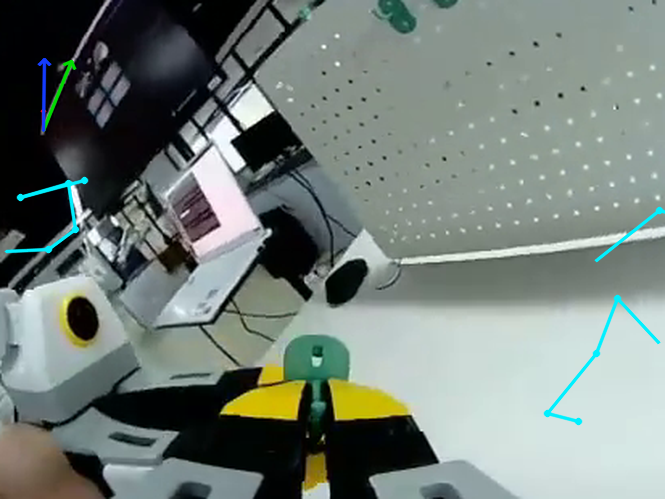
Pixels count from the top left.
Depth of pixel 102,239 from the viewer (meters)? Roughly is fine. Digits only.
4.7
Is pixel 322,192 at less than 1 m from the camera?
No.
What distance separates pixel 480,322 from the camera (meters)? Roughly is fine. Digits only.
0.4
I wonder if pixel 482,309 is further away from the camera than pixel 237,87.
No.
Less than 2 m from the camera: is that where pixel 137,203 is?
No.
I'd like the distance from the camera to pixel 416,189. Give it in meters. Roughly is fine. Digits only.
0.4
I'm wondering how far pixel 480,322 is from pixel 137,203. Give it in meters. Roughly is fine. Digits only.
4.3
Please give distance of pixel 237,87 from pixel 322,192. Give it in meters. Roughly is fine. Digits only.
3.1
